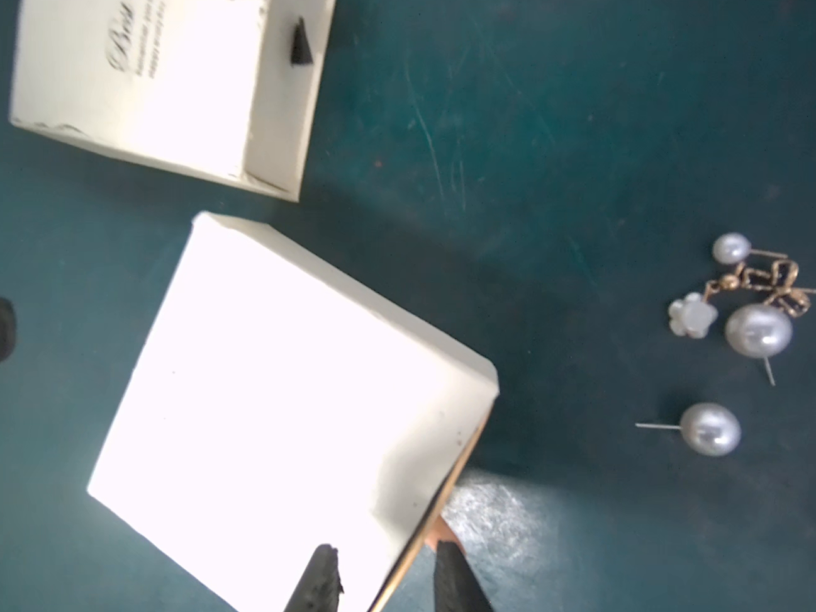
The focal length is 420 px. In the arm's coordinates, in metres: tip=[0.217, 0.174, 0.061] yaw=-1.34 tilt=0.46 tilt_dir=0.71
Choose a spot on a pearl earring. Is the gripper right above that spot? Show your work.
Pearl earring: at (711, 430)
Spot straight below the gripper: (383, 539)
Error right in the picture ≈ 0.087 m
Error up in the picture ≈ 0.024 m
Picture right, in the arm's axes = (cos(yaw), sin(yaw)) = (cos(-1.34), sin(-1.34)) = (0.229, -0.973)
Picture up, in the arm's axes = (-sin(yaw), cos(yaw)) = (0.973, 0.229)
Move = error right · picture right + error up · picture up = 0.087 · (0.229, -0.973) + 0.024 · (0.973, 0.229) = (0.043, -0.079) m
Target = tip + move = (0.217, 0.174) + (0.043, -0.079) = (0.260, 0.095) m
Distance to move = √(0.043² + (-0.079)²) = 0.090 m
Lined up (within 0.02 m)? 0.090 ≥ 0.02, so no
